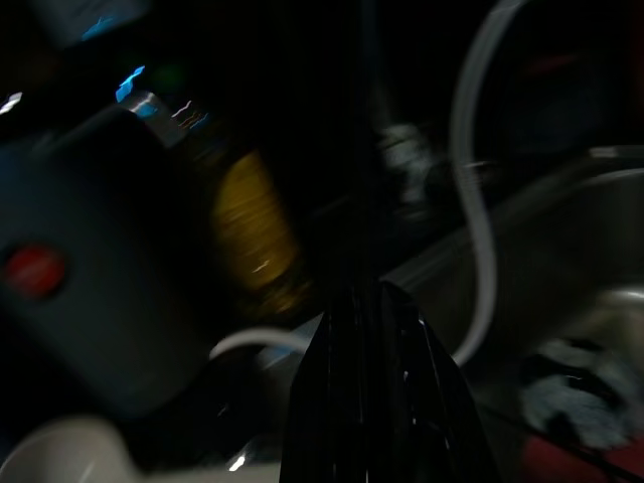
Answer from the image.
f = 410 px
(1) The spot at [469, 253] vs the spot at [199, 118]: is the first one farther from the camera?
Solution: Yes
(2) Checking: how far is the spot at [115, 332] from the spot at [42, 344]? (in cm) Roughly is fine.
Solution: I get 5 cm.
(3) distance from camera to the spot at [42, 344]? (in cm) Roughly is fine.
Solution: Looks like 31 cm.
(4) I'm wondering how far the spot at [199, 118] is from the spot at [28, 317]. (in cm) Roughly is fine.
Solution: It comes to 21 cm.
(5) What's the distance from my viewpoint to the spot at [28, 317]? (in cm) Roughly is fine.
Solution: It's 30 cm away.
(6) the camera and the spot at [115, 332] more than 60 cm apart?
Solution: No
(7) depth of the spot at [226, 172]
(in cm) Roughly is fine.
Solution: 39 cm from the camera.
